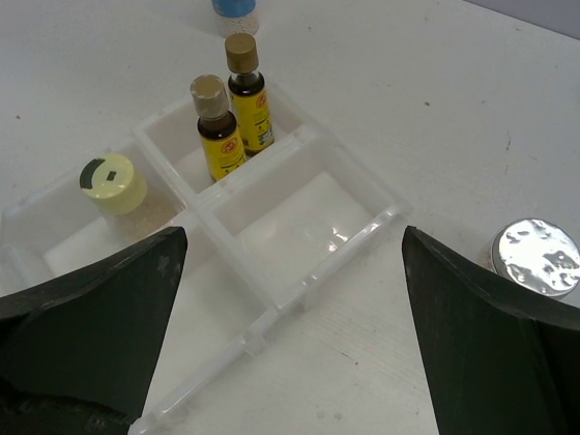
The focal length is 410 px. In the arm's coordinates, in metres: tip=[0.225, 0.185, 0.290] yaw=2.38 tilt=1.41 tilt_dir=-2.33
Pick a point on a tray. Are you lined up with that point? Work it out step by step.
Tray: at (271, 228)
Spot straight below the gripper: (309, 354)
Offset right in the image: about -0.041 m
Offset up in the image: about 0.128 m
Image right, in the arm's axes = (cos(yaw), sin(yaw)) = (cos(2.38), sin(2.38)) = (-0.724, 0.690)
Image up, in the arm's axes = (-sin(yaw), cos(yaw)) = (-0.690, -0.724)
Move = offset right * image right + offset up * image up = -0.041 * (-0.724, 0.690) + 0.128 * (-0.690, -0.724) = (-0.059, -0.121) m
New position = tip + move = (0.225, 0.185) + (-0.059, -0.121) = (0.166, 0.064) m
Distance to move = sqrt((-0.059)^2 + (-0.121)^2) = 0.135 m
Lined up (within 0.02 m)? 0.135 >= 0.02, so no
